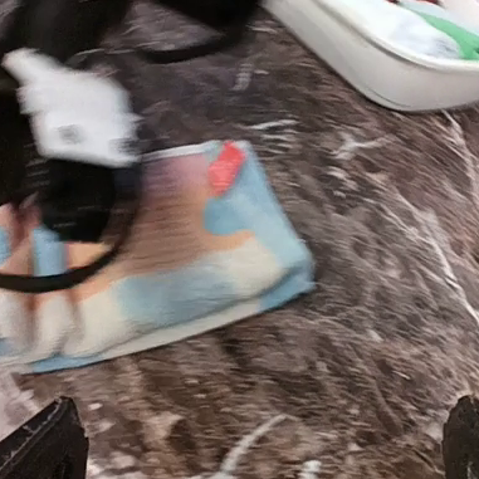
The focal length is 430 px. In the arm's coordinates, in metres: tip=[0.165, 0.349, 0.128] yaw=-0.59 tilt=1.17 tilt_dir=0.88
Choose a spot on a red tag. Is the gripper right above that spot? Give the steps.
Red tag: at (223, 171)
Going straight down, the gripper lands at: (206, 473)
Error right in the picture ≈ -0.005 m, after correcting for the viewing angle (in raw pixels, the point is right of the landing spot)
Error up in the picture ≈ 0.175 m
Picture right, in the arm's axes = (cos(yaw), sin(yaw)) = (cos(-0.59), sin(-0.59)) = (0.831, -0.556)
Picture up, in the arm's axes = (-sin(yaw), cos(yaw)) = (0.556, 0.831)
Move = error right · picture right + error up · picture up = -0.005 · (0.831, -0.556) + 0.175 · (0.556, 0.831) = (0.093, 0.148) m
Goal = tip + move = (0.165, 0.349) + (0.093, 0.148) = (0.258, 0.497) m
Length of the move = √(0.093² + 0.148²) = 0.175 m
Lined up (within 0.02 m)? 0.175 ≥ 0.02, so no
